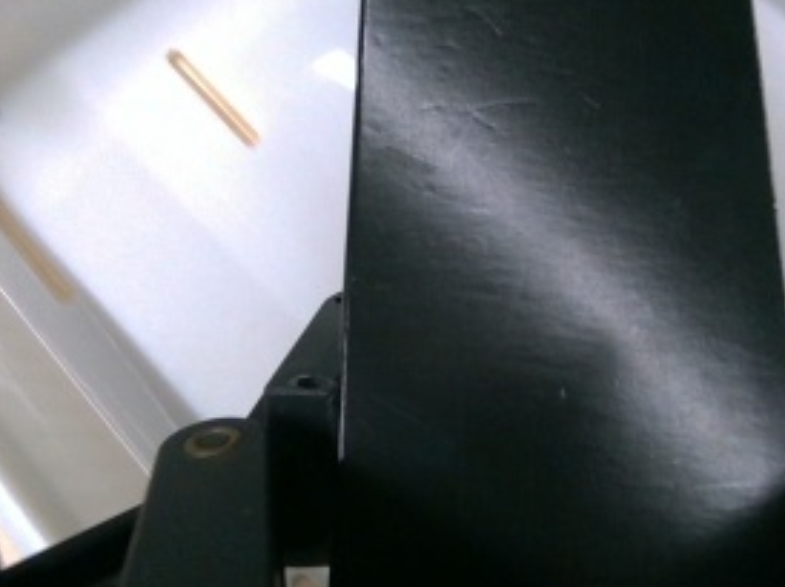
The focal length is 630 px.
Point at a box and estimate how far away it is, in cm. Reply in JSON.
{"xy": [560, 284], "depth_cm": 7.1}
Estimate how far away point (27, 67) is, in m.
0.147
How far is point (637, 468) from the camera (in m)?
0.067
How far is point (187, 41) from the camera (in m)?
0.157
